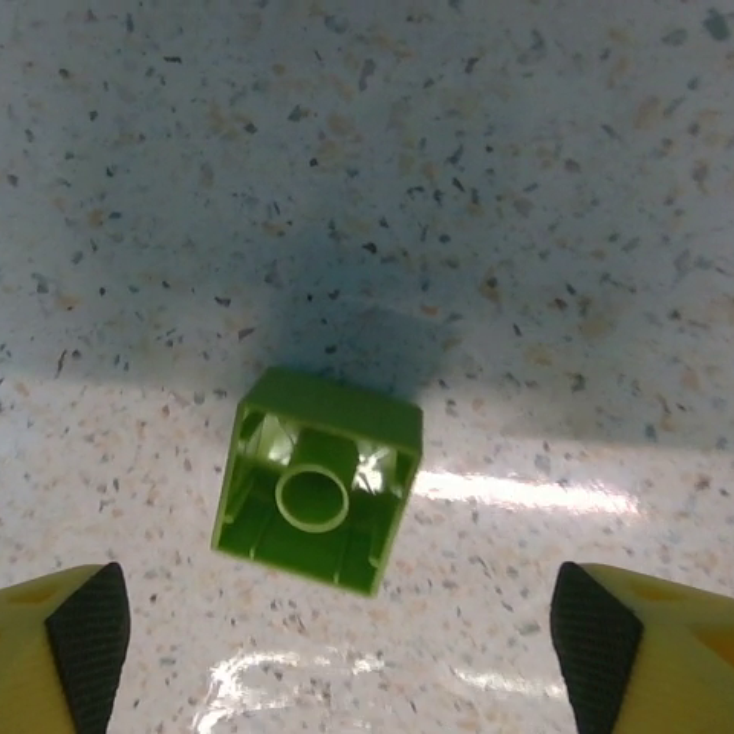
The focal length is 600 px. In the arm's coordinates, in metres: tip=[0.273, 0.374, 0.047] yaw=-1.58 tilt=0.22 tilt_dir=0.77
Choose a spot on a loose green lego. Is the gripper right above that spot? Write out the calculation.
Loose green lego: pixel (318, 502)
Spot straight below the gripper: (353, 537)
Offset right in the picture ≈ -0.007 m
Offset up in the picture ≈ 0.006 m
Picture right, in the arm's axes = (cos(yaw), sin(yaw)) = (cos(-1.58), sin(-1.58)) = (-0.009, -1.000)
Picture up, in the arm's axes = (-sin(yaw), cos(yaw)) = (1.000, -0.009)
Move = offset right * picture right + offset up * picture up = -0.007 * (-0.009, -1.000) + 0.006 * (1.000, -0.009) = (0.006, 0.007) m
New position = tip + move = (0.273, 0.374) + (0.006, 0.007) = (0.279, 0.381) m
Length of the move = sqrt(0.006^2 + 0.007^2) = 0.009 m
Lined up (within 0.02 m)? 0.009 < 0.02, so yes
